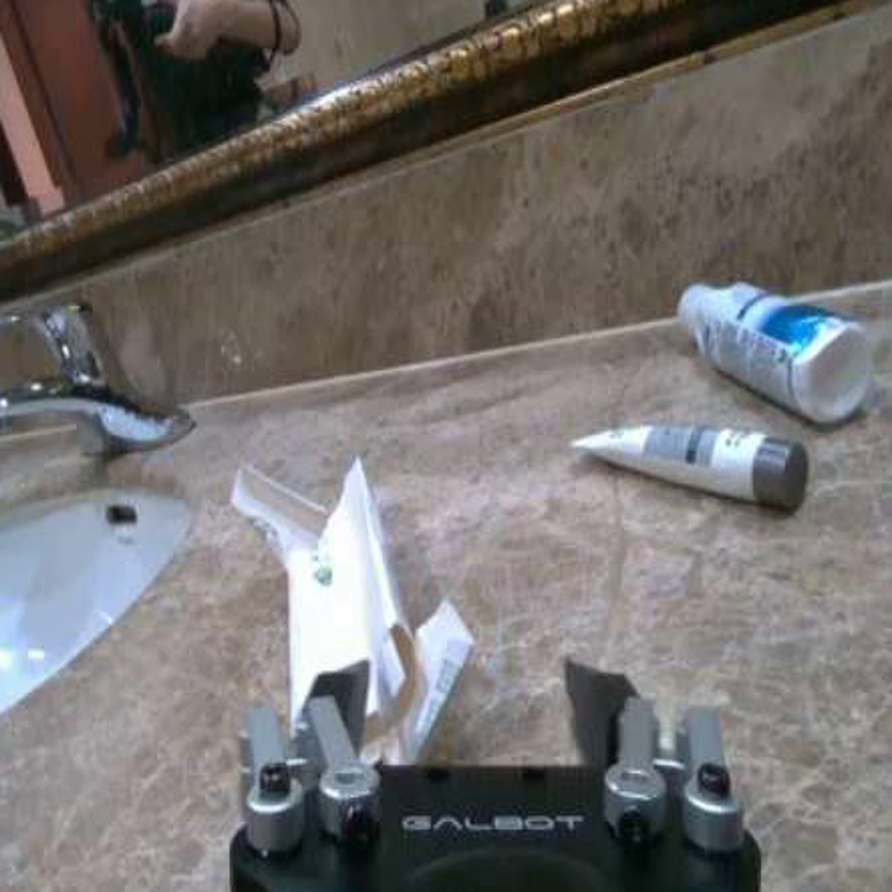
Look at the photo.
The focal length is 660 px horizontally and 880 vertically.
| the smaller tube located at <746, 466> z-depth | 27.9 cm. |
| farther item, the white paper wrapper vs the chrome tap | The chrome tap. |
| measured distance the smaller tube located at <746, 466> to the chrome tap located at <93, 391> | 55.8 cm. |
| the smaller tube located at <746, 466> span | 10.1 cm. |
